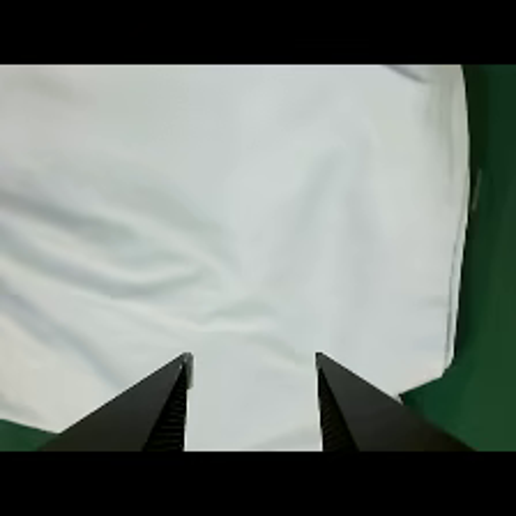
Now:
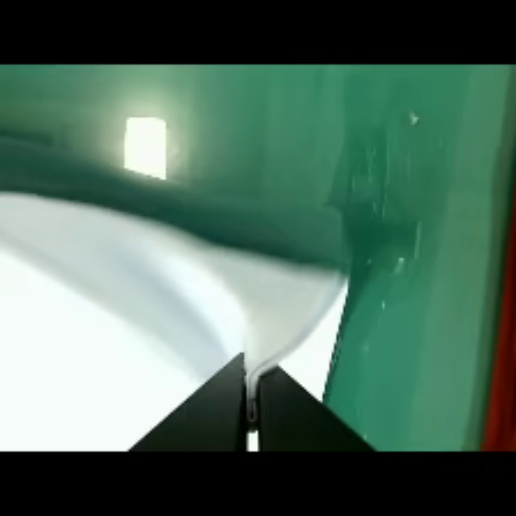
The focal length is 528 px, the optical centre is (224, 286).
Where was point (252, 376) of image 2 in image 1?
moved
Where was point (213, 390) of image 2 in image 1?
on the gripper
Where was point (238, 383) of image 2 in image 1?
on the gripper
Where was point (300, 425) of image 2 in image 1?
on the gripper
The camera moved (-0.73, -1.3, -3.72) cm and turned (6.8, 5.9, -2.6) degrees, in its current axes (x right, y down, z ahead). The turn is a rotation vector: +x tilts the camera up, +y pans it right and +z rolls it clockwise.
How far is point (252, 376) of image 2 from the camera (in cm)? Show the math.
In image 1: it moved, so can't triangulate
Depth by eye: about 15.0 cm
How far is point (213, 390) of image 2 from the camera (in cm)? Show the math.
In image 1: it moves with the camera, so can't triangulate
Depth by eye: about 13.6 cm
